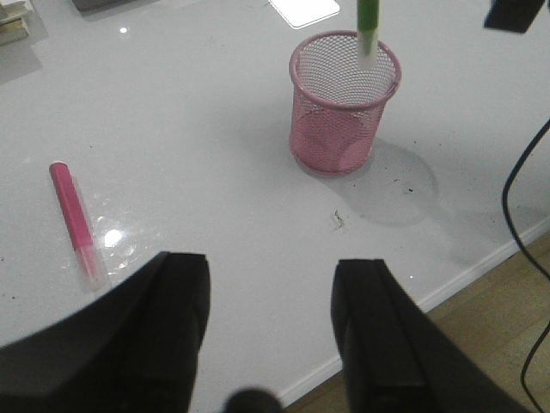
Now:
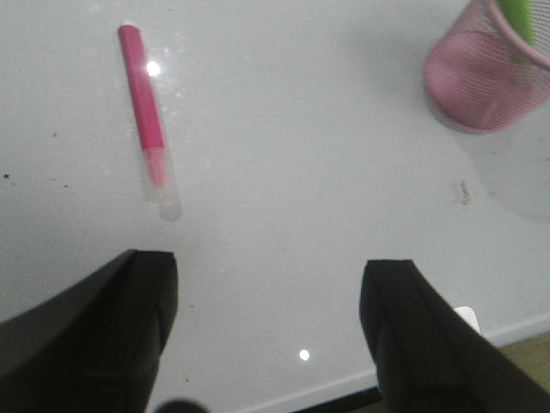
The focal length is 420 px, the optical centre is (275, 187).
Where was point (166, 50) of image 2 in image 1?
[90, 175]
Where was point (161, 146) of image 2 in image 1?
[90, 244]
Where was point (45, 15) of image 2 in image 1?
out of view
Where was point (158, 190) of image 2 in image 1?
[92, 280]
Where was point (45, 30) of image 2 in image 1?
out of view
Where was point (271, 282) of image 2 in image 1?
hidden
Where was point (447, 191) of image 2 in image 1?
[327, 222]
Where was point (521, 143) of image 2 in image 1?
[374, 175]
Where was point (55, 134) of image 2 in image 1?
[2, 258]
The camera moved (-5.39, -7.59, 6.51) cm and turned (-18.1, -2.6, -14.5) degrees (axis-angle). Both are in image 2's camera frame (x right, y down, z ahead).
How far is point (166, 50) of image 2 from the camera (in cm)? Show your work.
In image 1: (90, 175)
Lens distortion: small
With the camera's turn undone = (90, 175) rotated by (18.1, 2.6, 14.5) degrees = (125, -9)
Parallax in y = -9 - 50 = -59 px
Pixels from centre = -9 - 187 = -196 px
Depth = (focal length * move down - pixels from centre * move ahead) / parallax = (420 * (-7.59) - (-196) * 6.51) / (-59) = (-3187.8 - (-1275.96)) / (-59) = -1911.84 / (-59) = 32.4 cm
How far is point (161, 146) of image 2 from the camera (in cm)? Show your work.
In image 1: (90, 244)
Lens distortion: small
With the camera's turn undone = (90, 244) rotated by (18.1, 2.6, 14.5) degrees = (117, 65)
Parallax in y = 65 - 146 = -81 px
Pixels from centre = 65 - 187 = -122 px
Depth = (focal length * move down - pixels from centre * move ahead) / parallax = (420 * (-7.59) - (-122) * 6.51) / (-81) = (-3187.8 - (-794.22)) / (-81) = -2393.58 / (-81) = 29.6 cm
